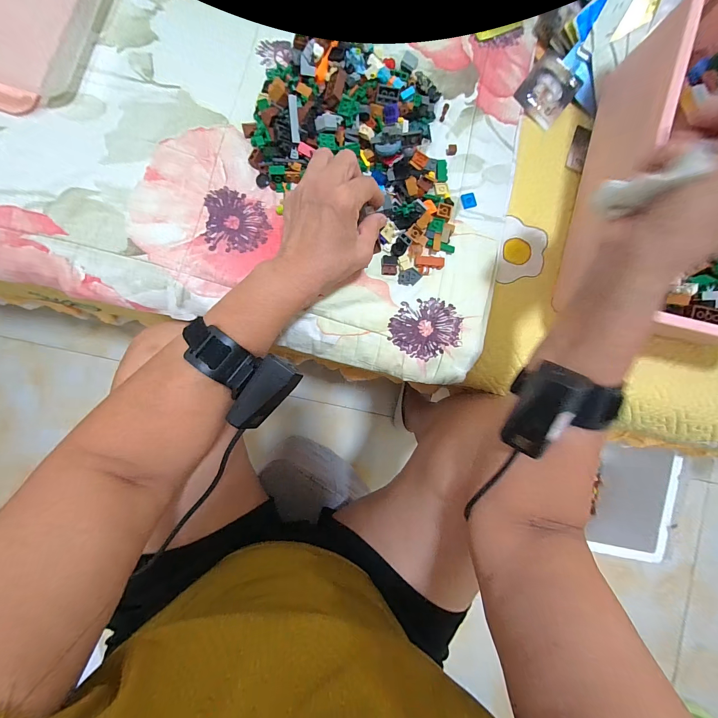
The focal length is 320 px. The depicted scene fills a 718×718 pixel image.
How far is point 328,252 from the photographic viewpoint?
27.6cm

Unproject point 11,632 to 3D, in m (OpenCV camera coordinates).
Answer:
(-0.165, 0.130, 0.149)

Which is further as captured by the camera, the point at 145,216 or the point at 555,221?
the point at 555,221

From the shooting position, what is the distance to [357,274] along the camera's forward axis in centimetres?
34.8

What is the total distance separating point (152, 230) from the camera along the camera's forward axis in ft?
1.062

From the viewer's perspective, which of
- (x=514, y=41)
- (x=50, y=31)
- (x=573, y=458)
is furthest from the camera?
(x=514, y=41)

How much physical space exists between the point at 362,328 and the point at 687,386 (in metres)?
0.412

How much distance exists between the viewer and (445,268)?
35.9 centimetres

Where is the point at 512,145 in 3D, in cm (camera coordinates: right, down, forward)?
(18.1, -25.1, 37.0)

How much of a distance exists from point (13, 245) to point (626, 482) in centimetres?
114.4

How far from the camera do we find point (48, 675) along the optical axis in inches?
5.95

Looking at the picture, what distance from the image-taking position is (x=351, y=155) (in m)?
0.292

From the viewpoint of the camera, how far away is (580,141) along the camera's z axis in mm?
389

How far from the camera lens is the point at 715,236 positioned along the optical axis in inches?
7.05

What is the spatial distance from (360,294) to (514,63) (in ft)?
1.104

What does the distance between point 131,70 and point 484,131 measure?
1.276 feet

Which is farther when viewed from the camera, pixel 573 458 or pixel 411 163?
pixel 411 163

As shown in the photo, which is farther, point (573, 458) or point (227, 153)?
point (227, 153)

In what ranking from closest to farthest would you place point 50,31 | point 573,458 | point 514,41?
point 573,458 → point 50,31 → point 514,41

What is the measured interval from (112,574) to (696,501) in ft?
4.472

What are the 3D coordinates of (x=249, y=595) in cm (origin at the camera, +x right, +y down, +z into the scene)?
(-11.1, 23.9, 31.8)

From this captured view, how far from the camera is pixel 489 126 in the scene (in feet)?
1.212

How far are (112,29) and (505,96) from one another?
434 mm
